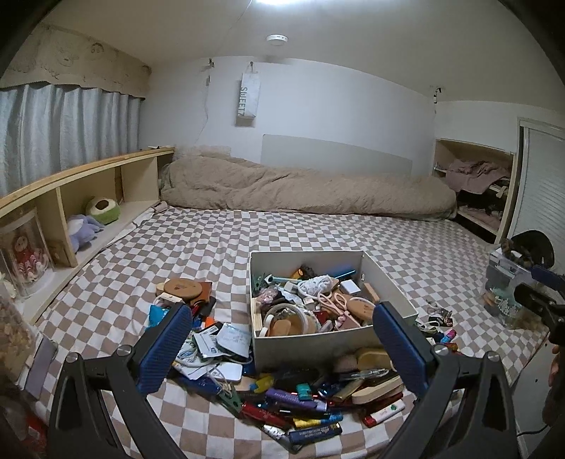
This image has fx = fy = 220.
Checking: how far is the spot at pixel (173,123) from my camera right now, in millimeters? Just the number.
1164

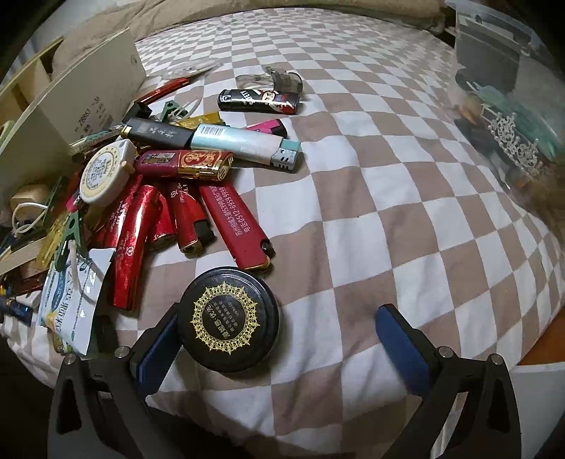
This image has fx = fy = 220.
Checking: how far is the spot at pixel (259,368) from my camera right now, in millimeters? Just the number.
107

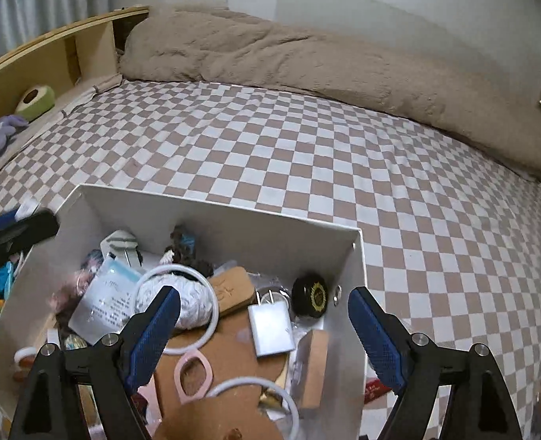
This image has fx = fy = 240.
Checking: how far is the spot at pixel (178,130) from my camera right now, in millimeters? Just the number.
495

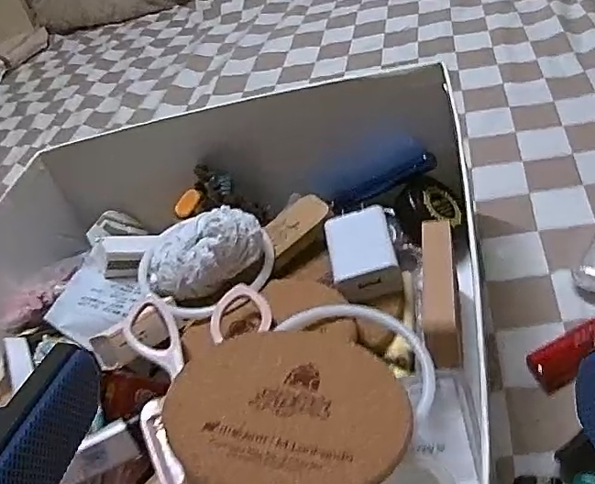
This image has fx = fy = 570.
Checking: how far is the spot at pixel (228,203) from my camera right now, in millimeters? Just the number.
356

